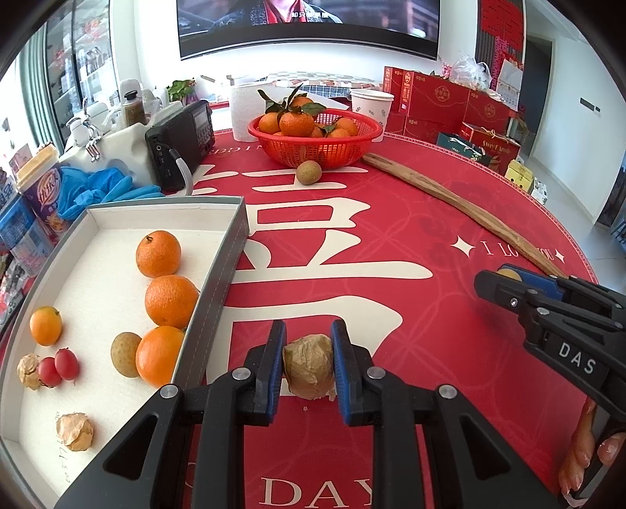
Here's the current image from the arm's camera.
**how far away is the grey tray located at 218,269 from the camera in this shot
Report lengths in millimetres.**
135 mm

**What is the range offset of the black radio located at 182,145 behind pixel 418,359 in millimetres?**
109 mm

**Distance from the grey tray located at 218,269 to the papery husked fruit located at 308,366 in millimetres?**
77 mm

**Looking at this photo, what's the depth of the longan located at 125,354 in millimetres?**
100 mm

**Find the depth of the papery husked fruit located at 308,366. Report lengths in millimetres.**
94 mm

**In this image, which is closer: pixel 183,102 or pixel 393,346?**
pixel 393,346

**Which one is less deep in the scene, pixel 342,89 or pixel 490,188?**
pixel 490,188

